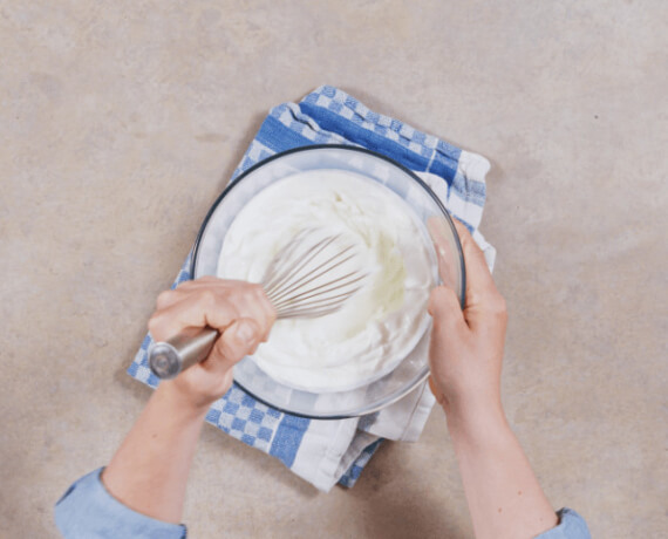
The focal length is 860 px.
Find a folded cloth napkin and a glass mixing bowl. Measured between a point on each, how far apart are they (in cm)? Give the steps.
Folded cloth napkin: pixel (409, 413), depth ≈ 79.8 cm
Glass mixing bowl: pixel (421, 211), depth ≈ 73.3 cm
Offset in the image plane ≈ 18.2 cm
Depth offset = 79.8 - 73.3 = 6.5 cm
Total distance = √(offset in the image plane² + depth offset²) = √(18.2² + 6.5²) = 19.3 cm
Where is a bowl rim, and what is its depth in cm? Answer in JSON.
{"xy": [360, 151], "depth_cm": 73.0}
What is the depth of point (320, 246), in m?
0.733
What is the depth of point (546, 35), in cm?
87.7
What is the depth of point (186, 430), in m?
0.674
